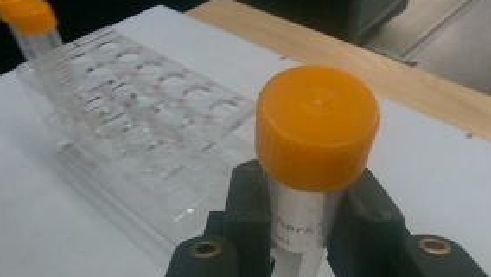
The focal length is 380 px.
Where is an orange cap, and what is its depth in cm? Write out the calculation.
Location: (33, 16)
Edges: (14, 25), (51, 10)
Span in pixels = sqrt((51 - 14)^2 + (25 - 10)^2) = 40 px
Physical span: about 2.1 cm
Distance = focal length * physical span / span in pixels = 380 * 2.1 / 40 = 19.9 cm
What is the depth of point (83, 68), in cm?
25.8
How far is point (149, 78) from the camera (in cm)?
25.0
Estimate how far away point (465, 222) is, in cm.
26.1
